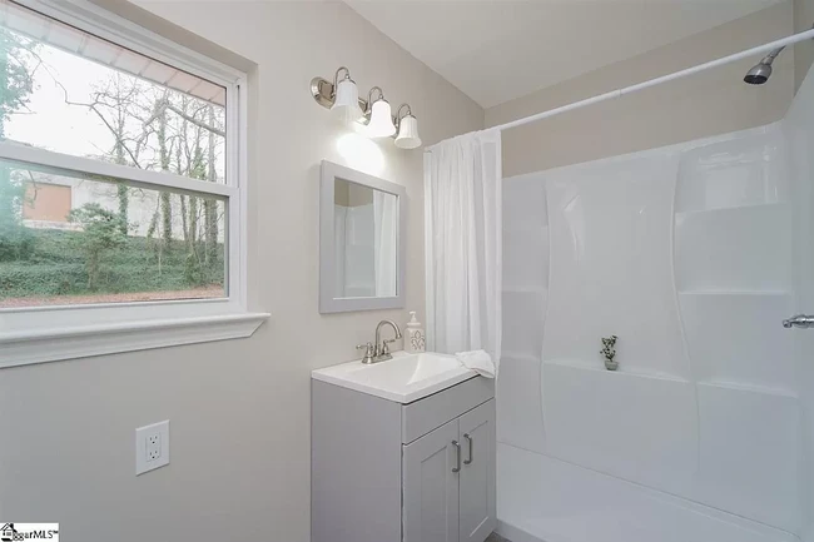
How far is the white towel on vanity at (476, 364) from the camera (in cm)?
166.1
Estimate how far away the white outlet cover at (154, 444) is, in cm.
107.7
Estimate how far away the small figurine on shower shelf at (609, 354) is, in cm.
214.8
